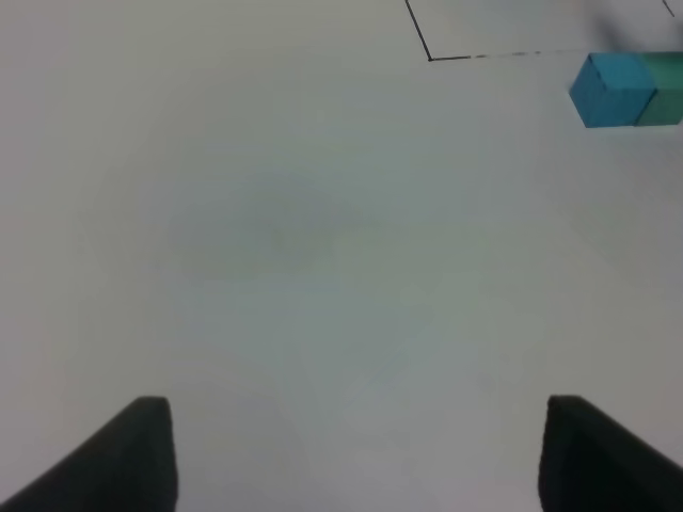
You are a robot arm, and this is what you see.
Operator: how to center the jaws on the loose blue cube? left or right, up or down, how much
Reply in plain English.
Robot: Getting the TCP in line with the loose blue cube takes 17.7cm to the right and 0.9cm up.
Operator: The loose blue cube: how far in front of the fingers, along the direction the hand points? Reply in plain English.
Robot: The forward offset of the loose blue cube from the gripper's fingertips along the gripper's axis is 34.5cm.
